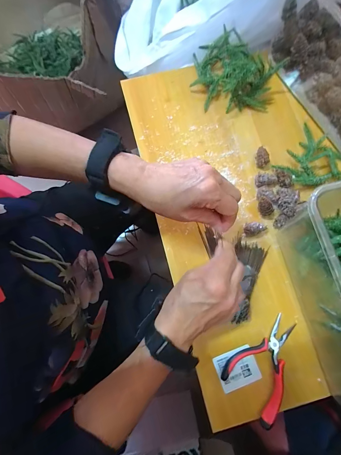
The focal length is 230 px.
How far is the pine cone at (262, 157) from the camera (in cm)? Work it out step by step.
Edge pixels: (262, 146), (262, 169)
True size across the view: about 3.9 cm
Size in pixels = 169 - 146 = 23 px
Distance from the camera = focal length * true size / size in pixels = 230 * 3.9 / 23 = 39.0 cm
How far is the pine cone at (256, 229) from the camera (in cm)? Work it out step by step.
Edge pixels: (243, 230), (267, 228)
True size across the view: about 3.9 cm
Size in pixels = sqrt((267 - 243)^2 + (230 - 228)^2) = 24 px
Distance from the camera = focal length * true size / size in pixels = 230 * 3.9 / 24 = 37.4 cm
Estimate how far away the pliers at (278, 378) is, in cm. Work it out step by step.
Edge pixels: (220, 376), (280, 321)
True size across the view: about 11.6 cm
Size in pixels = sqrt((280 - 220)^2 + (376 - 321)^2) = 81 px
Distance from the camera = focal length * true size / size in pixels = 230 * 11.6 / 81 = 32.9 cm
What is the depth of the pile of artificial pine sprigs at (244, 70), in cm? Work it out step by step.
Edge pixels: (194, 63), (286, 62)
True size across the view: about 16.5 cm
Size in pixels = sqrt((286 - 194)^2 + (63 - 62)^2) = 92 px
Distance from the camera = focal length * true size / size in pixels = 230 * 16.5 / 92 = 41.2 cm
